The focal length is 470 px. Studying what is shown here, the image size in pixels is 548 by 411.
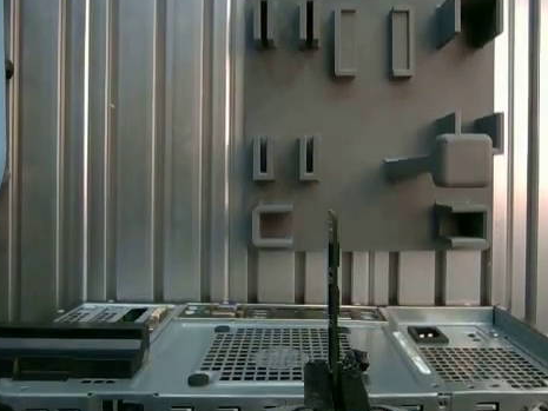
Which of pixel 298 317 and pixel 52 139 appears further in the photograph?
pixel 52 139

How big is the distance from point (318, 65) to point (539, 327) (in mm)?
290

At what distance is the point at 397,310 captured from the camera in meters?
0.382

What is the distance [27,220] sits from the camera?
1.307 ft

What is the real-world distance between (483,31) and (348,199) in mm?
174

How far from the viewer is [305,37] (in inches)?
14.00

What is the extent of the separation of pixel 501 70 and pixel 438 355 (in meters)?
0.239

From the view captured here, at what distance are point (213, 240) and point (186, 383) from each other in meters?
0.164

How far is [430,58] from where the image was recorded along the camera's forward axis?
1.228 feet

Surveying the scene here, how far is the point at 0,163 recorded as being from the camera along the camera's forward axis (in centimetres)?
36.7

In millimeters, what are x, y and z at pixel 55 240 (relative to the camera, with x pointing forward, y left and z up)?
(398, 180, -29)

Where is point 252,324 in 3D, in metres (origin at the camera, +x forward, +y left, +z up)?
(0.335, 0.015, -0.084)

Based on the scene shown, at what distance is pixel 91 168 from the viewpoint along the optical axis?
394 mm

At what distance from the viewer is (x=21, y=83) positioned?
392mm

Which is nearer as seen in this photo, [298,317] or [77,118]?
[298,317]

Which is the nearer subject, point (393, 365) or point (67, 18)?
point (393, 365)

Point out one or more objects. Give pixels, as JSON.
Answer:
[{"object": "ram", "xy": [334, 277]}]

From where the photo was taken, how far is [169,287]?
1.300 ft
